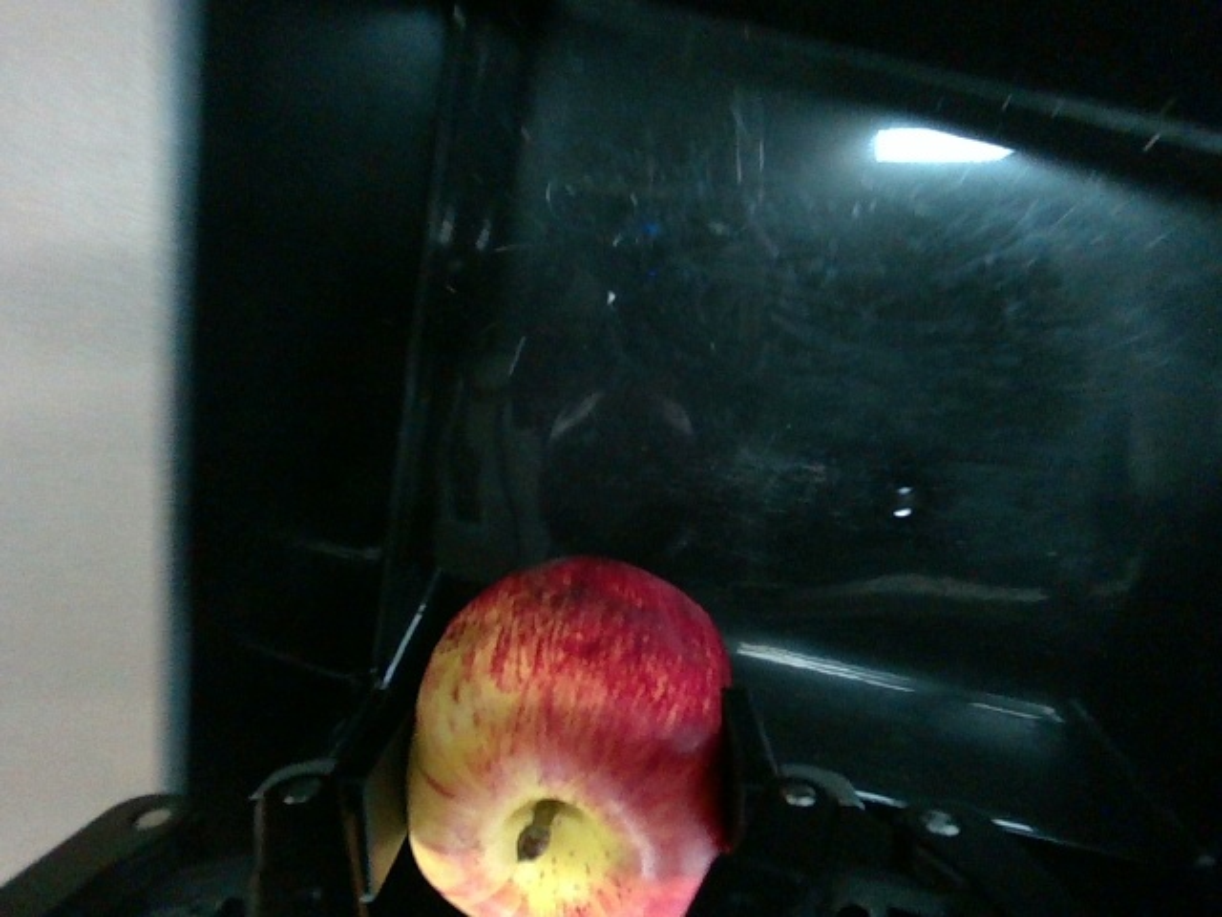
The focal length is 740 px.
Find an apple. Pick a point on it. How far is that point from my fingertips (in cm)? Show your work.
Where the fingertips would meet: pixel (570, 746), depth ≈ 16.4 cm
Apple: pixel (566, 755), depth ≈ 12.4 cm
Forward = object depth - fingertip depth = 12.4 - 16.4 = -4.0 cm
Right of the fingertips ≈ 0.2 cm
Down from the fingertips ≈ -1.4 cm
Distance = sqrt(forward^2 + right^2 + down^2) = sqrt((-4.0)^2 + 0.2^2 + (-1.4)^2) = 4.2 cm
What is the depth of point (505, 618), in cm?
14.1
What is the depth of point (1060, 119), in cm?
18.1
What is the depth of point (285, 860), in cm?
9.3
